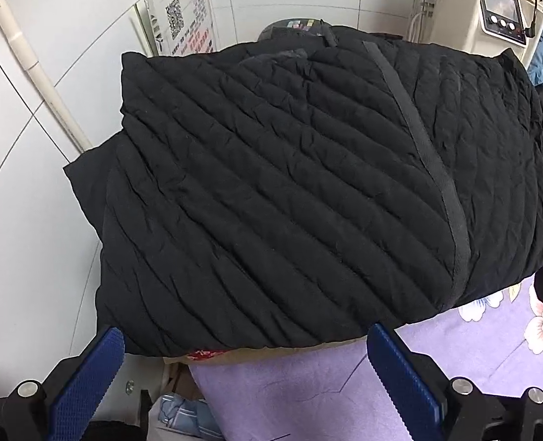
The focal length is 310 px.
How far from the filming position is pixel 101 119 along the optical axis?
0.587 m

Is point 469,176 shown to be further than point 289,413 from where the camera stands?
No

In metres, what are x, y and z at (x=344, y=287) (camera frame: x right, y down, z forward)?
(0.049, 0.044, 0.198)

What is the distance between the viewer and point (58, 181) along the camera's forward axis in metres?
0.455

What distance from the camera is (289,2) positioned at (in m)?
1.205

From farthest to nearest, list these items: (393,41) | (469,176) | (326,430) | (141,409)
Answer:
1. (141,409)
2. (326,430)
3. (393,41)
4. (469,176)

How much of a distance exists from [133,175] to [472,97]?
1.028ft

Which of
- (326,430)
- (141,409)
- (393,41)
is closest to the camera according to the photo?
(393,41)

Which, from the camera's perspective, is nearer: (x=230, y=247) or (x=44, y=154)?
(x=230, y=247)

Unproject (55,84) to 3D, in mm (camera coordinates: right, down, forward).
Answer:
(-387, -259, 415)

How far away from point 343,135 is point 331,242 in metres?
0.086

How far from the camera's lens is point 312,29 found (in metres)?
1.167

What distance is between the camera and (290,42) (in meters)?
0.283

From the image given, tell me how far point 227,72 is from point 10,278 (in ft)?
1.377

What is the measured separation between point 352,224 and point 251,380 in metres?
0.310

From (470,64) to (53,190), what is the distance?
645 millimetres

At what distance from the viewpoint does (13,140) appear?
33.5 cm

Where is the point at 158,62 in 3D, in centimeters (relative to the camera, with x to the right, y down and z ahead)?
(-11.3, -16.6, 27.1)

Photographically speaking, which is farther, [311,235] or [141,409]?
[141,409]

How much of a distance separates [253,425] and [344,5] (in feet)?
5.294

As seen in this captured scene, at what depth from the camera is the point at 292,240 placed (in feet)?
0.683

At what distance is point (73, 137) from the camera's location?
484mm

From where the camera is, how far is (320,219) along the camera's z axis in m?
0.210
